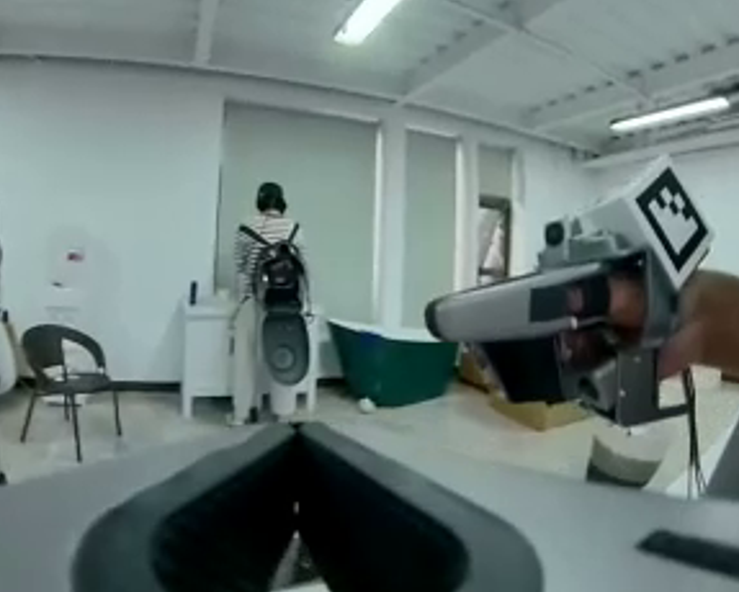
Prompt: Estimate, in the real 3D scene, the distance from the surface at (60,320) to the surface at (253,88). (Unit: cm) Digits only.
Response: 236

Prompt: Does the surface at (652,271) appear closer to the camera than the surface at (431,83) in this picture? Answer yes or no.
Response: Yes

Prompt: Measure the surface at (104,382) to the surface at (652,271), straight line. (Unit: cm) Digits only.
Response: 240

